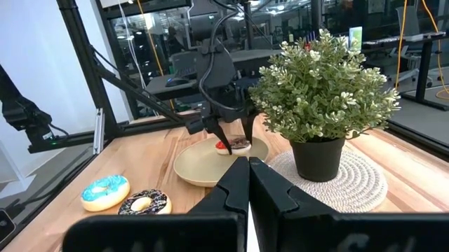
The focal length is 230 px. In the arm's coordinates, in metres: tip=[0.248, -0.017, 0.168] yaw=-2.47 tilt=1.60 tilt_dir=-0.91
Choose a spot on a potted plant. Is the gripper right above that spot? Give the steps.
Potted plant: at (323, 101)
Going straight down, the gripper lands: below the picture
Gap right in the picture ≈ 0.109 m
Gap up in the picture ≈ 0.189 m
Picture right, in the arm's axes = (cos(yaw), sin(yaw)) = (cos(-2.47), sin(-2.47)) = (-0.783, -0.622)
Picture up, in the arm's axes = (-sin(yaw), cos(yaw)) = (0.622, -0.783)
Move = gap right * picture right + gap up * picture up = 0.109 * (-0.783, -0.622) + 0.189 * (0.622, -0.783) = (0.032, -0.216) m
Goal = tip + move = (0.248, -0.017) + (0.032, -0.216) = (0.280, -0.233) m
Distance to move = sqrt(0.032^2 + (-0.216)^2) = 0.218 m
Lined up (within 0.02 m)? 0.218 >= 0.02, so no
